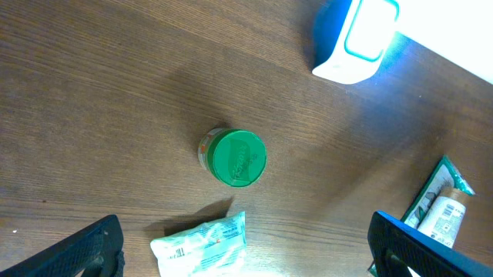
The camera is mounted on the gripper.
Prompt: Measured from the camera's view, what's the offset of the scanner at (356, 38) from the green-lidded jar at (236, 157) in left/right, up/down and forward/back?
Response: 165 millimetres right, 162 millimetres up, 71 millimetres forward

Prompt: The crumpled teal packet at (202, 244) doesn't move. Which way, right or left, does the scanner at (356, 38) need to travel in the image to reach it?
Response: left

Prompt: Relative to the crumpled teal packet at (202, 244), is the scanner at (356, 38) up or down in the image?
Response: up

